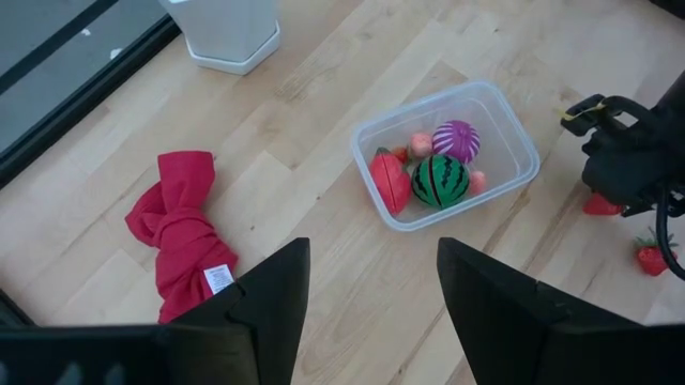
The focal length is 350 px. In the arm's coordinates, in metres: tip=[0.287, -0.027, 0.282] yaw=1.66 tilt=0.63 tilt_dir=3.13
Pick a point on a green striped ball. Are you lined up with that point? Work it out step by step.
Green striped ball: at (440, 179)
Spot straight below the gripper: (338, 283)
Error right in the picture ~ 0.105 m
Error up in the picture ~ 0.104 m
Picture right, in the arm's axes = (cos(yaw), sin(yaw)) = (cos(1.66), sin(1.66)) = (-0.089, 0.996)
Picture up, in the arm's axes = (-sin(yaw), cos(yaw)) = (-0.996, -0.089)
Move = error right * picture right + error up * picture up = 0.105 * (-0.089, 0.996) + 0.104 * (-0.996, -0.089) = (-0.113, 0.095) m
Goal = tip + move = (0.287, -0.027) + (-0.113, 0.095) = (0.174, 0.068) m
Length of the move = sqrt((-0.113)**2 + 0.095**2) = 0.148 m
Lined up (within 0.02 m)? 0.148 >= 0.02, so no
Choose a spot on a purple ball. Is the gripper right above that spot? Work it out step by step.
Purple ball: at (457, 139)
Spot straight below the gripper: (338, 283)
Error right in the picture ~ 0.134 m
Error up in the picture ~ 0.157 m
Picture right, in the arm's axes = (cos(yaw), sin(yaw)) = (cos(1.66), sin(1.66)) = (-0.089, 0.996)
Picture up, in the arm's axes = (-sin(yaw), cos(yaw)) = (-0.996, -0.089)
Move = error right * picture right + error up * picture up = 0.134 * (-0.089, 0.996) + 0.157 * (-0.996, -0.089) = (-0.168, 0.119) m
Goal = tip + move = (0.287, -0.027) + (-0.168, 0.119) = (0.119, 0.092) m
Length of the move = sqrt((-0.168)**2 + 0.119**2) = 0.206 m
Lined up (within 0.02 m)? 0.206 >= 0.02, so no
